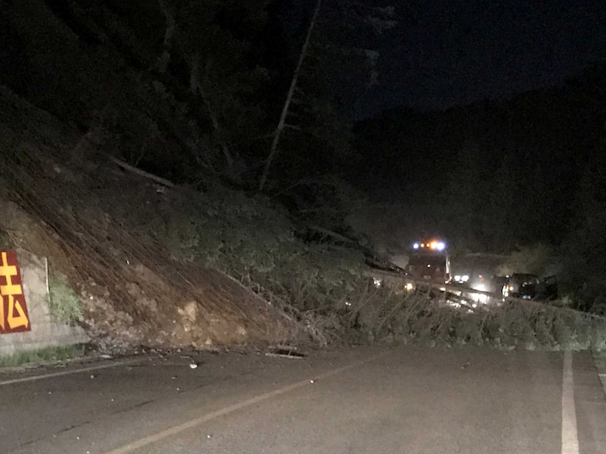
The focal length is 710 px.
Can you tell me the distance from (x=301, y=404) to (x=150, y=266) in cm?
684

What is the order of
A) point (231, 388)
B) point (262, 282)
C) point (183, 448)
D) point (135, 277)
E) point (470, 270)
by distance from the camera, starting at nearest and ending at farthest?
1. point (183, 448)
2. point (231, 388)
3. point (135, 277)
4. point (262, 282)
5. point (470, 270)

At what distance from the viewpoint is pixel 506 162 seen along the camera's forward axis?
186 feet

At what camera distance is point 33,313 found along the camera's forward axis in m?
11.5

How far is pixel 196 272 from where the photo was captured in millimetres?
15562

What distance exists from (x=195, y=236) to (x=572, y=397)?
8653 mm

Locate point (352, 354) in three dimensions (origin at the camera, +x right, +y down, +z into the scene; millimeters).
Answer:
(1018, 2606, 14601)

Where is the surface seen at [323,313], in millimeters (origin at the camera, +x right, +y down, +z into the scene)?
(505, 2112, 17498)

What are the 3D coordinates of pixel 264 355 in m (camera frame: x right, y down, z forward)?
(-0.72, 2.41, 13.43)

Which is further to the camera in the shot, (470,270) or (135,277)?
(470,270)

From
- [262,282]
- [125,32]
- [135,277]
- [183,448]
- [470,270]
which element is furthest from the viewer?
[470,270]

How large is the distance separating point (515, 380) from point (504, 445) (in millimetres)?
4525

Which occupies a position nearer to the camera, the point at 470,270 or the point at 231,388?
the point at 231,388

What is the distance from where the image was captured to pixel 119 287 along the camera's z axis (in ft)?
45.2

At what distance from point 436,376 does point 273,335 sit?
4.95 meters

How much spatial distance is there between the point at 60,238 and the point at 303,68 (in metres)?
10.0

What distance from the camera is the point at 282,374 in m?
11.1

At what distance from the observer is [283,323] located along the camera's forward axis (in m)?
16.1

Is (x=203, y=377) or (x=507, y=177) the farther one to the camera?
(x=507, y=177)

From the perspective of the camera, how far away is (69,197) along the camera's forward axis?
14.2 m

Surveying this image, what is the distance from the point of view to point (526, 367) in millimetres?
13152

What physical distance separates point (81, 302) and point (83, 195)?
278 cm

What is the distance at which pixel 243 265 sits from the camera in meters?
16.5
